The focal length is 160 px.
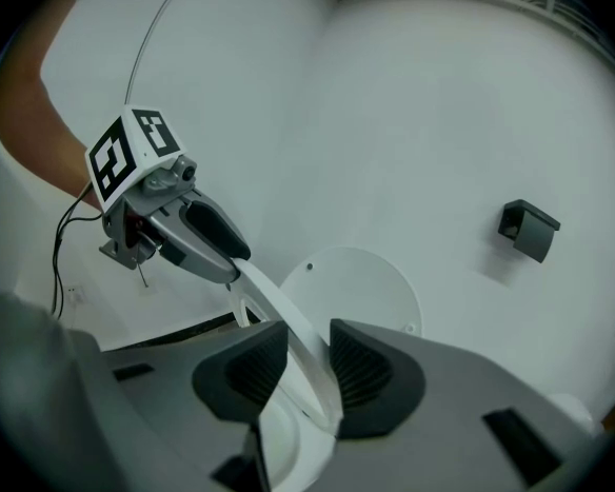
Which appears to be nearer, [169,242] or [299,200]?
[169,242]

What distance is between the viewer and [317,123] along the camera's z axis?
657 millimetres

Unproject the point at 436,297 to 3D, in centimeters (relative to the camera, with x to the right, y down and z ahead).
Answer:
(45.4, 18.4, 45.8)

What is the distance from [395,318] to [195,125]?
2.868 feet

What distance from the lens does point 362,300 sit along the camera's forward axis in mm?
311

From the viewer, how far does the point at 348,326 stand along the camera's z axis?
0.098 meters

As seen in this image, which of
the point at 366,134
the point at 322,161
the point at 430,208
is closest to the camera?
the point at 430,208

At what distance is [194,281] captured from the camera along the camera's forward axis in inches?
28.13

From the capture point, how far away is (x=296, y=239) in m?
0.786

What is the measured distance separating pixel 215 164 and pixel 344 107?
63.5 centimetres

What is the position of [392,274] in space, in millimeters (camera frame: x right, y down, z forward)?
(162, 55, 282)

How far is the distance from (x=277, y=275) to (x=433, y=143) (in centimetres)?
93.5

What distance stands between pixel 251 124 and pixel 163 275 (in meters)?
0.819

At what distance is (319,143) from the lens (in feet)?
2.175

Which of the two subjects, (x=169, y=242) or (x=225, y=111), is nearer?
(x=169, y=242)

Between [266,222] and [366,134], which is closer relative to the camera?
[366,134]

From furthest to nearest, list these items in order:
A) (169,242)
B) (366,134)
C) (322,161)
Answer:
1. (322,161)
2. (366,134)
3. (169,242)

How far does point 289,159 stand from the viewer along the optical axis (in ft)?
2.533

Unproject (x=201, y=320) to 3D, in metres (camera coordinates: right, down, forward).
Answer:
(-0.647, 0.462, 0.818)

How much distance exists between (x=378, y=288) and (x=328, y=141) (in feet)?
2.149

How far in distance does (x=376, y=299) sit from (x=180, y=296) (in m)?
0.887

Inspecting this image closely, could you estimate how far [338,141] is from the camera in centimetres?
61.2

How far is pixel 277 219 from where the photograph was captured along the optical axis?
85.0 cm
